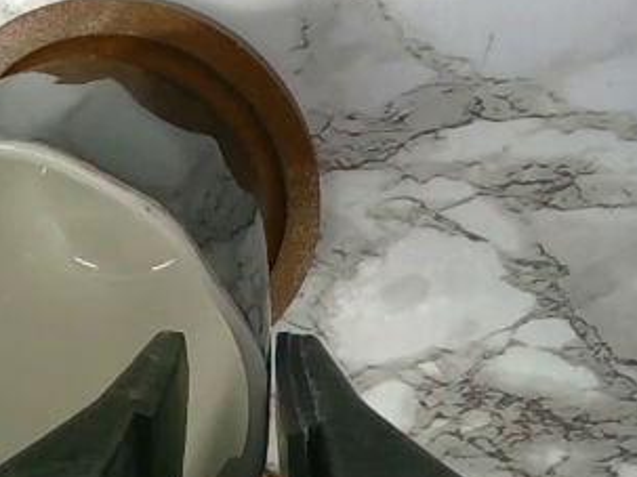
Operator: Figure out whether the spot at (270, 85) or the spot at (408, 379) is nearer the camera.
Robot: spot at (270, 85)
Operator: Is the spot at (518, 198) nearer than 10 centimetres to the camera or not? (Y/N)
Robot: N.
Operator: What's the camera's distance to the spot at (356, 295) in cm? Round it. Digits only.
Robot: 24
Operator: How far does the camera sit from the spot at (284, 188) in cm? Round it. Digits only.
Robot: 22
Operator: In this photo, does the spot at (585, 143) lie less than 50 centimetres from the point the shot was taken from? (Y/N)
Robot: Y.
Operator: i need the depth for the spot at (516, 387)
(in cm) Round it. Digits only.
Robot: 25
